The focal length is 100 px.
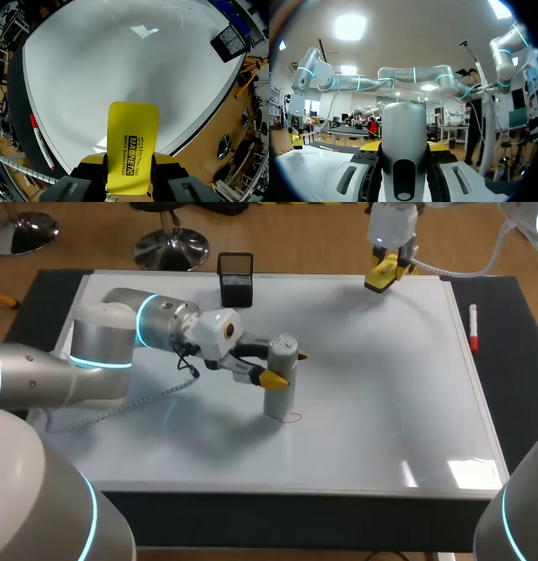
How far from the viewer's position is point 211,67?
18.6 cm

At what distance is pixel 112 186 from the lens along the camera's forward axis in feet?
0.275

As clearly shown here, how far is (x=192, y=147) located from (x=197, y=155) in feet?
0.100

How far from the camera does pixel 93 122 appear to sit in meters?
0.165

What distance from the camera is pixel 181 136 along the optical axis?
169 millimetres

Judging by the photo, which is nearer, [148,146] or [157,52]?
[148,146]

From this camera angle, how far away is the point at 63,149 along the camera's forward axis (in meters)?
0.157

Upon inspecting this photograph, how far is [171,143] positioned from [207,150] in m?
0.111

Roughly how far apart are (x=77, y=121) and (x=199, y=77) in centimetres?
25.3

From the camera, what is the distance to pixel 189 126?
0.171 metres

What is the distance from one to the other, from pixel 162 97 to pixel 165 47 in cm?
10.4

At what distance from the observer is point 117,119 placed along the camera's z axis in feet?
0.308

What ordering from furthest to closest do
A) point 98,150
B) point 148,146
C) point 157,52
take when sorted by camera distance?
point 157,52, point 98,150, point 148,146

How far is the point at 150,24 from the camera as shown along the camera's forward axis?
190 millimetres

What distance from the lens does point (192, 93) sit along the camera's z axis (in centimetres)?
17.7

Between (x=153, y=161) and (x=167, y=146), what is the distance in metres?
0.090

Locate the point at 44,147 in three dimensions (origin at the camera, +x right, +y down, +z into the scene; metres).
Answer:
(-0.210, 0.105, 0.154)

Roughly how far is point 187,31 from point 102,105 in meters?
0.268

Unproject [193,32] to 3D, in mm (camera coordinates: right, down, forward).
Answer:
(156, -182, 194)

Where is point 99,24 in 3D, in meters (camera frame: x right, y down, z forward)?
(-0.078, -0.183, 0.187)

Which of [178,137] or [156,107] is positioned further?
[178,137]

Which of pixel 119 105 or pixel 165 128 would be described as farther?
pixel 165 128

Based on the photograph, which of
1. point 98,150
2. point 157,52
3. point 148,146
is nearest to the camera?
point 148,146
